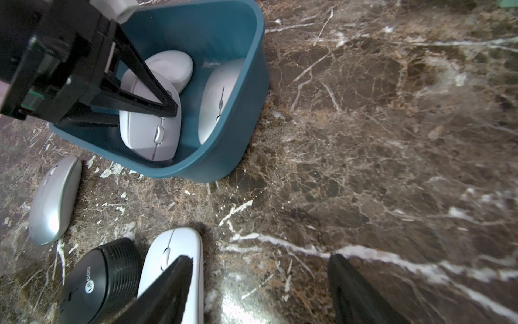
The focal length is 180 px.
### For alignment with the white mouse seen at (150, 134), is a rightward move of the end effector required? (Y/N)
N

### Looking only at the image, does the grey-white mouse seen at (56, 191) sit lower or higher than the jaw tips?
Higher

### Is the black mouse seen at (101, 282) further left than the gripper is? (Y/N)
Y

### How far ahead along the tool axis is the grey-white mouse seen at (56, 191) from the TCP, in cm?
12.3 centimeters

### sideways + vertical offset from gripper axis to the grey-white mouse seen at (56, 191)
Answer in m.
0.253 meters left; 0.044 meters down

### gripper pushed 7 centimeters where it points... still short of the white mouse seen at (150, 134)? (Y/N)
Y

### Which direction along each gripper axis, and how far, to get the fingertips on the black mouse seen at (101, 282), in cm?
13.4 centimeters left; 6.7 centimeters down; 3.2 centimeters forward

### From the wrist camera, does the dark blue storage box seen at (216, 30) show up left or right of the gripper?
Left

